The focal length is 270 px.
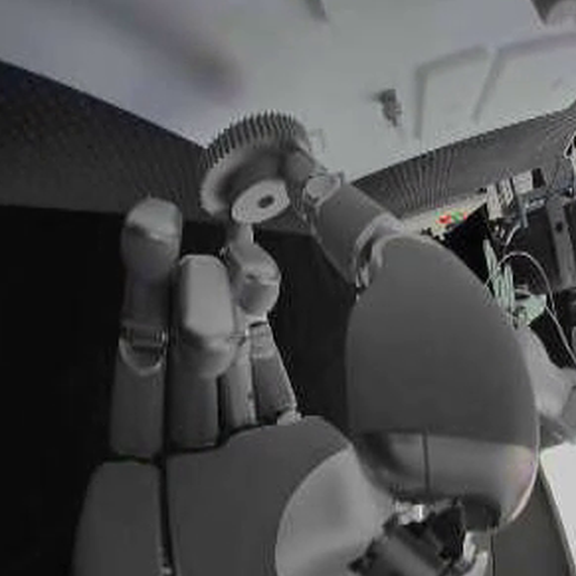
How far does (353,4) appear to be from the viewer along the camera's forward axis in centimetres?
8.7

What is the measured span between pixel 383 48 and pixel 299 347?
0.92 m

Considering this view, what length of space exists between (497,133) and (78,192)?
472mm

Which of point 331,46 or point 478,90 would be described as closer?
point 331,46

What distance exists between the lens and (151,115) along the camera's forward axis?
13.4 cm

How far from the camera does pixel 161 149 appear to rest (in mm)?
174

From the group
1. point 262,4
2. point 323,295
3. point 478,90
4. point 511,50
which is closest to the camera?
point 262,4

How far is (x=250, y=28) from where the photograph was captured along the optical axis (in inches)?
3.88

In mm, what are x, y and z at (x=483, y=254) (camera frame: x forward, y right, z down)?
(2043, 1797, -225)

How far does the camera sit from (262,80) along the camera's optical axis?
0.13 meters

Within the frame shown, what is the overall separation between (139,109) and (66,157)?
7.0cm

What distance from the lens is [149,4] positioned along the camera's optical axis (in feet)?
0.24

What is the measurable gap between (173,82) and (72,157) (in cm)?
9.5

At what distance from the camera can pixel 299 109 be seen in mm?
169

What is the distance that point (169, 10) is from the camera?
0.08 m

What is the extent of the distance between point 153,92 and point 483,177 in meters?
0.60

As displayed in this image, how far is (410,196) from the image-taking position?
500 mm

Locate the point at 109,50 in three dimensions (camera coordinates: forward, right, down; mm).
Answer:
(84, -80, -82)

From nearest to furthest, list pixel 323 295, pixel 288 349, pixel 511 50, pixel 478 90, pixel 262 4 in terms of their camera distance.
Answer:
1. pixel 262 4
2. pixel 511 50
3. pixel 478 90
4. pixel 288 349
5. pixel 323 295

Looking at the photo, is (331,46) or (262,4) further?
(331,46)

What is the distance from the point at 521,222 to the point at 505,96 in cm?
102.6

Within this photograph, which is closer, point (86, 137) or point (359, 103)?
point (86, 137)

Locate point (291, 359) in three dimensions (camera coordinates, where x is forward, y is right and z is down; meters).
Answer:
(0.945, 0.013, 0.204)
